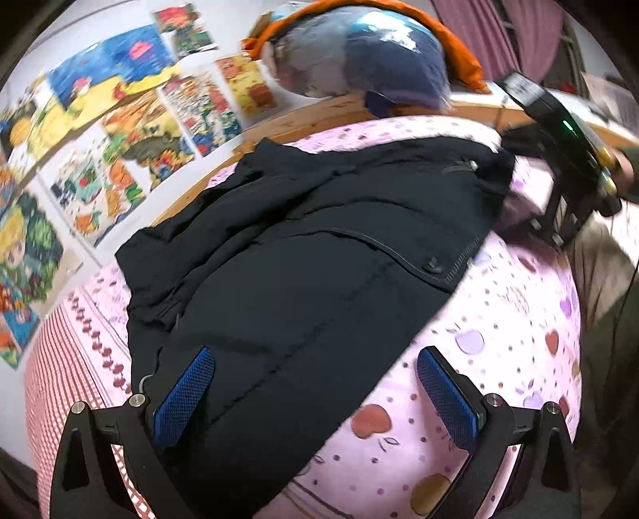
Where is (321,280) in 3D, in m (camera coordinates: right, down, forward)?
(0.003, 0.001, 0.147)

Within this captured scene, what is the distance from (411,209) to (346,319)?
108 millimetres

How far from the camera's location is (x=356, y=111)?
621 mm

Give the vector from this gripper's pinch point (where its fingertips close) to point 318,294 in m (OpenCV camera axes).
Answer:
(0.002, -0.026, 0.011)

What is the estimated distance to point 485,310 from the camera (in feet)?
0.421

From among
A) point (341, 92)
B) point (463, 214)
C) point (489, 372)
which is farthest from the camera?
point (341, 92)

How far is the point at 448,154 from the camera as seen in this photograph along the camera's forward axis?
10.64 inches

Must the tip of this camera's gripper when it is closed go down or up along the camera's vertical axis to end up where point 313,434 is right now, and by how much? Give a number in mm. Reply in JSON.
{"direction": "down", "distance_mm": 40}

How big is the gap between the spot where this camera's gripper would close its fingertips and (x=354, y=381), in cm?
3.0

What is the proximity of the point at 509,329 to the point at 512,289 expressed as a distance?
0.113 feet

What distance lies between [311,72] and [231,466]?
822 mm

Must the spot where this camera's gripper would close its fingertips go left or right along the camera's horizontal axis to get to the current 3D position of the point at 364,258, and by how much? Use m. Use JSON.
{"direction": "right", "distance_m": 0.030}

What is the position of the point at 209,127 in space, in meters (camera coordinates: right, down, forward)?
(-0.435, -0.621, 0.812)

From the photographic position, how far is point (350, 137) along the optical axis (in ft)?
1.588

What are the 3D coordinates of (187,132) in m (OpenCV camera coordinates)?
(-0.496, -0.565, 0.743)

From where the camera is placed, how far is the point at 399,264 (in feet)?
0.469

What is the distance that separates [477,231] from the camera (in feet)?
0.509

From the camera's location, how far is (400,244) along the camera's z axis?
6.04 inches

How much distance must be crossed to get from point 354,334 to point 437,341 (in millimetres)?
49

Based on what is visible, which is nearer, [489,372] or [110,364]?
[489,372]

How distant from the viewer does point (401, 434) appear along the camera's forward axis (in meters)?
0.096

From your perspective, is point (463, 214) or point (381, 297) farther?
point (463, 214)

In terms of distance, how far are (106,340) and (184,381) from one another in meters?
0.325

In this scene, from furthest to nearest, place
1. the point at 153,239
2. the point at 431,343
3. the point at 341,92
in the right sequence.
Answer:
the point at 341,92
the point at 153,239
the point at 431,343

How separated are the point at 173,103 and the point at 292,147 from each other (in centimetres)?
63.8

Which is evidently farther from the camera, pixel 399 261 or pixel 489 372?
pixel 399 261

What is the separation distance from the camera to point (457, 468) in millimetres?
74
